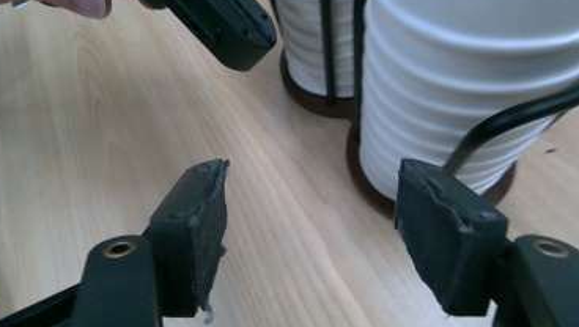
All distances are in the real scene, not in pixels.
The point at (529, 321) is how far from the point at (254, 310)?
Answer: 179 millimeters.
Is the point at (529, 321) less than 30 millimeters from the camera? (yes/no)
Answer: No.
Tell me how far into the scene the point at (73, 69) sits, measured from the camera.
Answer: 351 millimeters.
